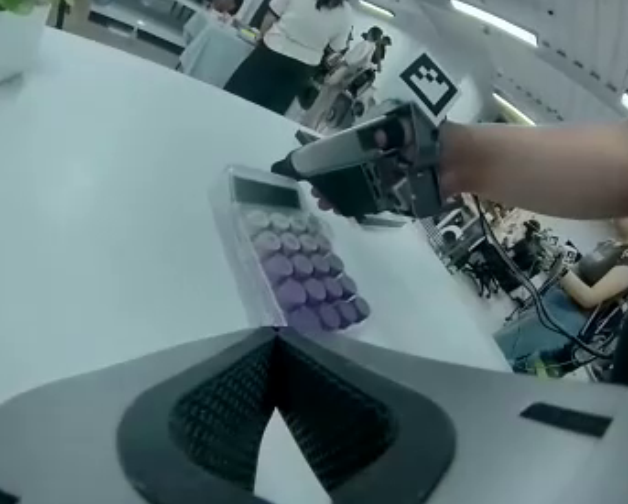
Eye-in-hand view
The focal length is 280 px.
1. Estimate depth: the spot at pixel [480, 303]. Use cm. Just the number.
357
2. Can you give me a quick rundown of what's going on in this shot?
A wrist-style camera looks over a white tabletop with a calculator that has round keys fading from pale to purple. A hand-held or arm-mounted device with a black-and-white square marker reaches in from the right. Behind the table there are people and equipment in a bright room with ceiling strip lights.
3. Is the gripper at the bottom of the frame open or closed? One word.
Closed
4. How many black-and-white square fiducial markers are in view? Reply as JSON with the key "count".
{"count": 1}
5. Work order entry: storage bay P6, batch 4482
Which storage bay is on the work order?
The storage bay is P6.
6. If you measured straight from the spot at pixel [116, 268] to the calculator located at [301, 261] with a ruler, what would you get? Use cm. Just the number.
12
